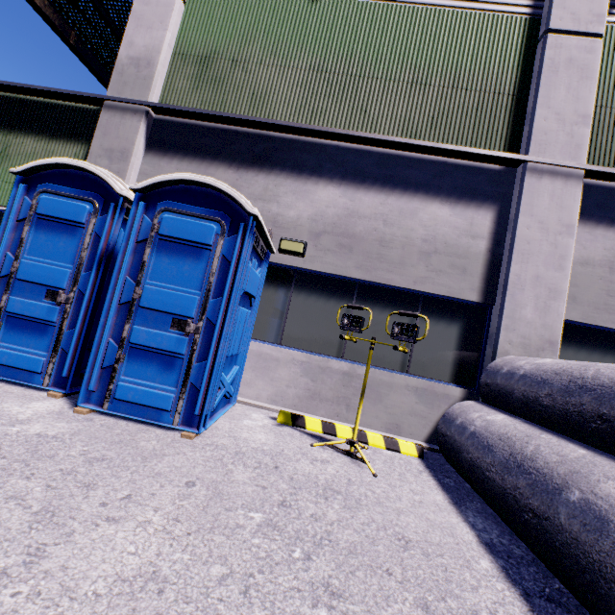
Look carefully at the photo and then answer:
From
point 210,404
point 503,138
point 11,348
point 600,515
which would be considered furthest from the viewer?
point 503,138

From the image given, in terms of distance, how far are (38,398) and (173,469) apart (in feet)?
7.19

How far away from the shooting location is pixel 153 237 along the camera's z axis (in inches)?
143

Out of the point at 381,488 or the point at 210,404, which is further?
the point at 210,404

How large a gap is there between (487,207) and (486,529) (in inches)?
192

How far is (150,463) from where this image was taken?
2.67 metres

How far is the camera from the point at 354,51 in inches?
236

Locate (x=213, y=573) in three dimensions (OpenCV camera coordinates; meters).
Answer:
(-0.51, 1.45, 1.68)

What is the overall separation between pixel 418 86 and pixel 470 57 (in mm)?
1101

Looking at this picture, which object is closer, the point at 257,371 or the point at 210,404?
the point at 210,404

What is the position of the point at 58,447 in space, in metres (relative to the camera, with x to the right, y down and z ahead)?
(-2.12, 1.19, 2.61)

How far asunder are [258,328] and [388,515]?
3.70 m

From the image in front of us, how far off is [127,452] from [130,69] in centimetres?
718

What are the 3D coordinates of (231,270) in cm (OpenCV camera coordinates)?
(-89, -43, 356)

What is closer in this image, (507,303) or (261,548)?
(261,548)

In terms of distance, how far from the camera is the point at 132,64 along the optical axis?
20.2 ft

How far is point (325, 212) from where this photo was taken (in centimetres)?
569

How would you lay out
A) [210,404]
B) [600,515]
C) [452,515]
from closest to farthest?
[600,515] < [452,515] < [210,404]

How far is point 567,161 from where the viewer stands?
16.9 feet

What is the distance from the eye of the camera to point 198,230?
362cm

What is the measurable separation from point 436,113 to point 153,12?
605 centimetres

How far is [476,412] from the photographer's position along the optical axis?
399 cm

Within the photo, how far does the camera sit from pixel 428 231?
5.49 meters
